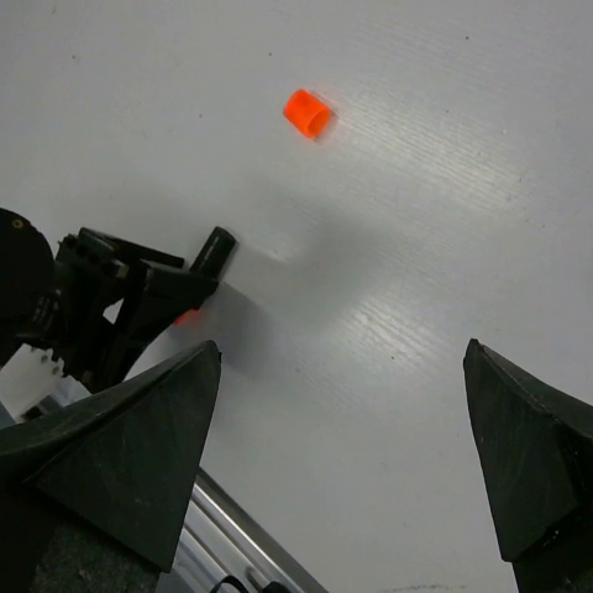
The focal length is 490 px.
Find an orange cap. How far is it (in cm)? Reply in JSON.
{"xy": [307, 111], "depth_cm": 36.8}
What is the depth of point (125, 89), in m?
0.486
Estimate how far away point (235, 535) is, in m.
0.421
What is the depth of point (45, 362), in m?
0.346
